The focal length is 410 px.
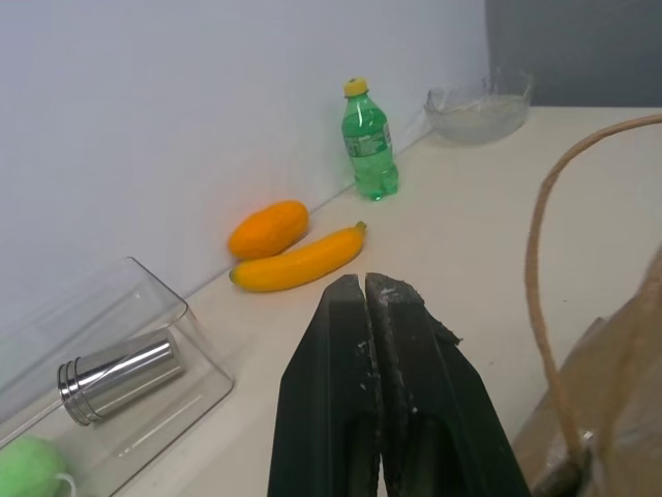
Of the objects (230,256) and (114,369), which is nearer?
(114,369)

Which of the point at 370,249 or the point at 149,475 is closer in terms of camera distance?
the point at 149,475

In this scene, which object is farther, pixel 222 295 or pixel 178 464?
pixel 222 295

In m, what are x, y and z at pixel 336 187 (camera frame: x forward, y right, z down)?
(0.626, 0.007, -0.094)

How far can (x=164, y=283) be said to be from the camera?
488 mm

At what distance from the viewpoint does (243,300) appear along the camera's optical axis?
0.476 meters

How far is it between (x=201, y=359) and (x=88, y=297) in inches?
5.69

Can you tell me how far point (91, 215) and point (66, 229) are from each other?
0.026 m

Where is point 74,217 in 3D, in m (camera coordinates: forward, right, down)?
(0.412, -0.261, -0.032)

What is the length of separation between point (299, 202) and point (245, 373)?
0.822ft

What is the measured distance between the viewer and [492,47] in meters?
0.768

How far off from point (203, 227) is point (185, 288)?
7.9 cm

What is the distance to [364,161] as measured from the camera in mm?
551

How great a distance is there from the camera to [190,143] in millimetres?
470

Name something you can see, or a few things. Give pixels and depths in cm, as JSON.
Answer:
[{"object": "green ball", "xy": [31, 465], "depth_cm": 30.1}, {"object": "metal cup", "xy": [120, 376], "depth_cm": 36.0}]

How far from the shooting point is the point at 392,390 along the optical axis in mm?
63

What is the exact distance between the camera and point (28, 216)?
387 millimetres

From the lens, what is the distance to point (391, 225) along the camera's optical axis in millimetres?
520
